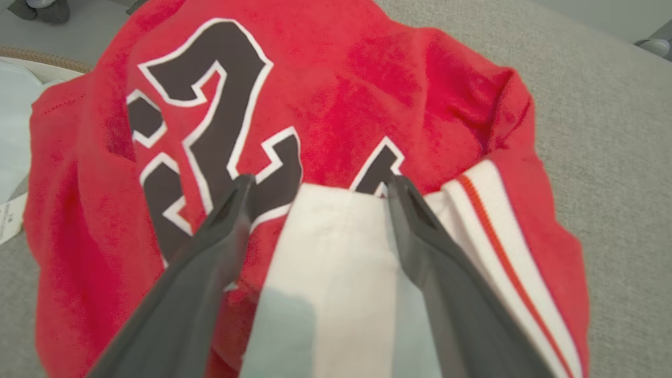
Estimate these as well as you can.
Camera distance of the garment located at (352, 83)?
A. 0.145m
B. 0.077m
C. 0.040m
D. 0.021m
A
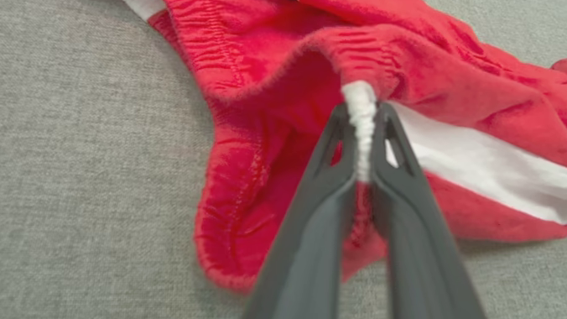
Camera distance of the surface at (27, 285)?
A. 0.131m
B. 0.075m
A
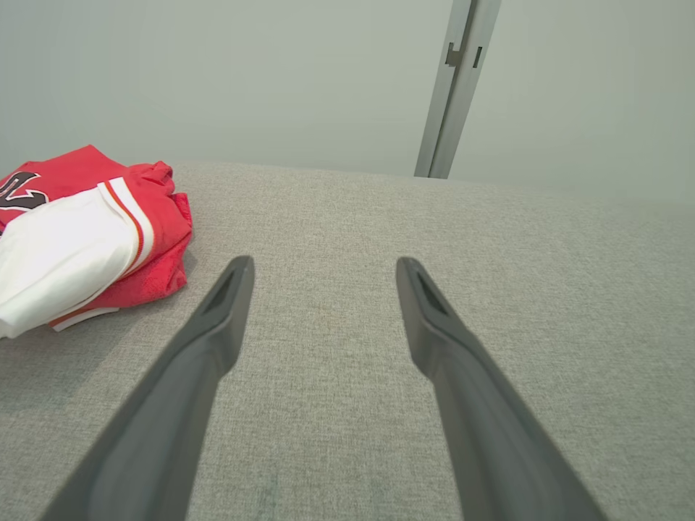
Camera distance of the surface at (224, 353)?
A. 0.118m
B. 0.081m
B
